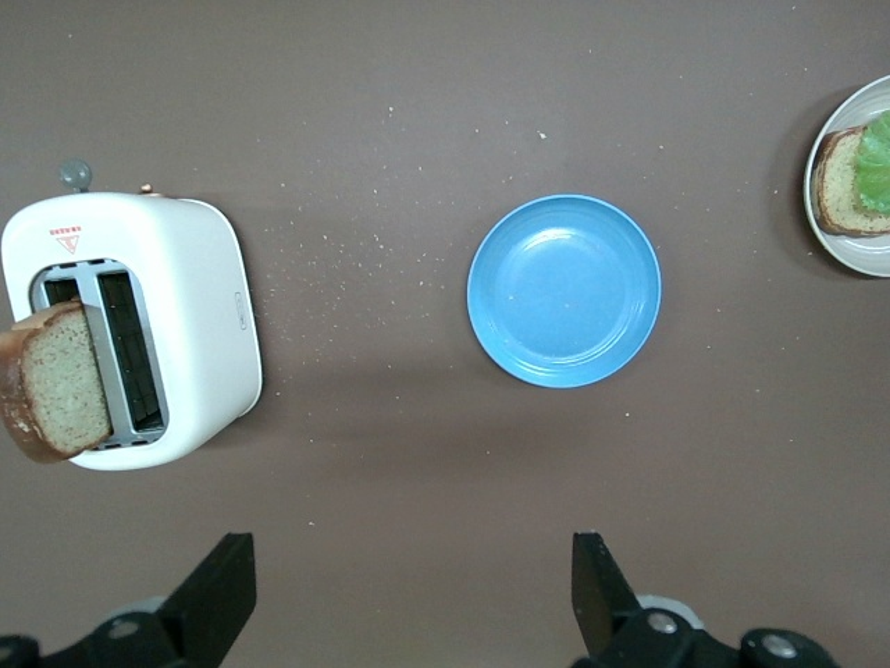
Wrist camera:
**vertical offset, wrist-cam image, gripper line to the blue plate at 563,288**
Up 8.0 cm.

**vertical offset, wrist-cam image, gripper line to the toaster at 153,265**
Up 9.7 cm.

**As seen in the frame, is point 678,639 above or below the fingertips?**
Below.

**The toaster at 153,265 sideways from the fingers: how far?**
Left 21.6 cm.

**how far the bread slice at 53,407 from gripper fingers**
33.9 cm.

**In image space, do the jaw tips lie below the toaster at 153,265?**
Yes.

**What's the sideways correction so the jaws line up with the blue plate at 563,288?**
Right 12.9 cm.

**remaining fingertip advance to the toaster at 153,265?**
25.3 cm.

